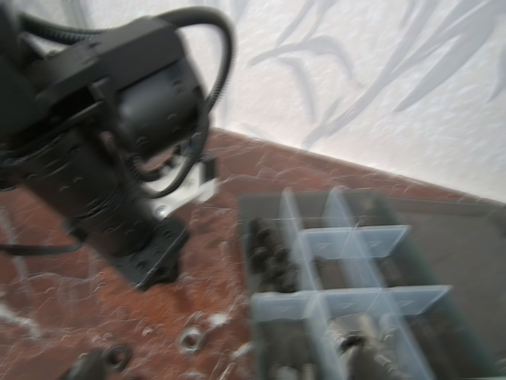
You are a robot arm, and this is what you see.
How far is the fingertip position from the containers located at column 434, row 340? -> 27.5 cm
